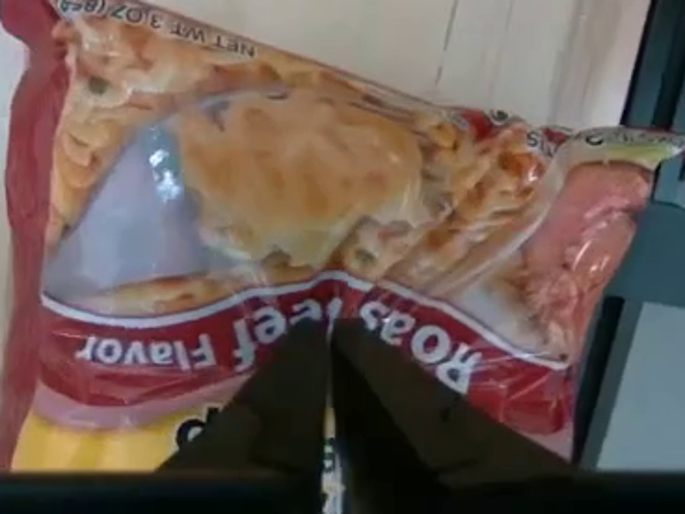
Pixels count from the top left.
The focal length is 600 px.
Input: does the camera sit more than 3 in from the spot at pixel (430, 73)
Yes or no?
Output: yes
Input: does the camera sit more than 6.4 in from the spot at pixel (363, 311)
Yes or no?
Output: no
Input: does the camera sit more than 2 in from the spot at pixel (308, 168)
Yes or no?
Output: yes
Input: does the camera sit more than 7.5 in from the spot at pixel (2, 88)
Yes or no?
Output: no
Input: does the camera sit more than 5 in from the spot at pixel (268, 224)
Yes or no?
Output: no
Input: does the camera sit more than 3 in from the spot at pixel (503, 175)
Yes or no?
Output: yes
